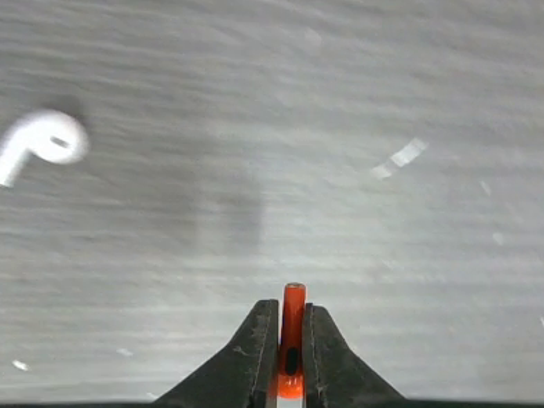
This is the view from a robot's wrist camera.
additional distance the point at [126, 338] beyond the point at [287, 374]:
7.2 centimetres.
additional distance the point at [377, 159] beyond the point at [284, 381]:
7.8 centimetres.
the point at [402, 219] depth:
21.4 centimetres.
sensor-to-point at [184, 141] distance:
18.8 centimetres.
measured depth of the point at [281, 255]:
20.6 centimetres.
